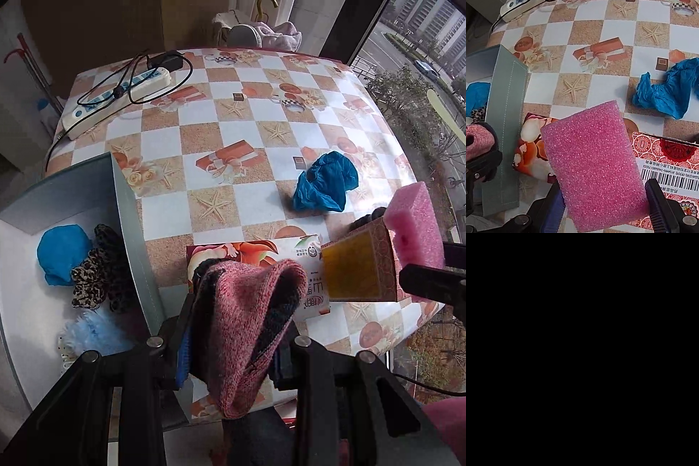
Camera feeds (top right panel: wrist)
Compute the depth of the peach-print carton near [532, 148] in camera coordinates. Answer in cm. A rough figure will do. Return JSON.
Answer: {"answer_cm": 28}
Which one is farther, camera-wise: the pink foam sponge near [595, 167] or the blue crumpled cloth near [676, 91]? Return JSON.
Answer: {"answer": "blue crumpled cloth"}
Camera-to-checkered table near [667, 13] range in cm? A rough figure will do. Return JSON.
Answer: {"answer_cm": 33}
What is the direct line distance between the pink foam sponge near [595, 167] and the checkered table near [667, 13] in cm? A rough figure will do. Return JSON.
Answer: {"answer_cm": 37}
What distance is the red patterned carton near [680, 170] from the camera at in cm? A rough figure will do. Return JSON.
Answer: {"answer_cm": 13}
